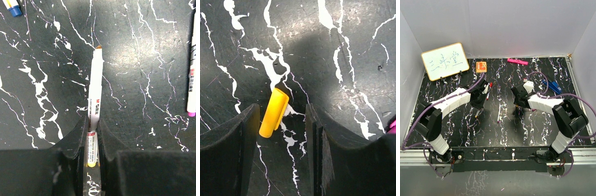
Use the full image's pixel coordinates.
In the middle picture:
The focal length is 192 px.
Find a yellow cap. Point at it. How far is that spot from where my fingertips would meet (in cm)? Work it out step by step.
Where the fingertips would meet: pixel (282, 106), depth ≈ 14.9 cm
Yellow cap: pixel (274, 112), depth ≈ 15.4 cm
Ahead = object depth - fingertip depth = 15.4 - 14.9 = 0.5 cm
Right of the fingertips ≈ -0.7 cm
Down from the fingertips ≈ 0.5 cm
Straight-line distance = √(ahead² + right² + down²) = √(0.5² + (-0.7)² + 0.5²) = 1.0 cm
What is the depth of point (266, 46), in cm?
15.3
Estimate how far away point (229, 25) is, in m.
0.15
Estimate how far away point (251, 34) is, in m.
0.15
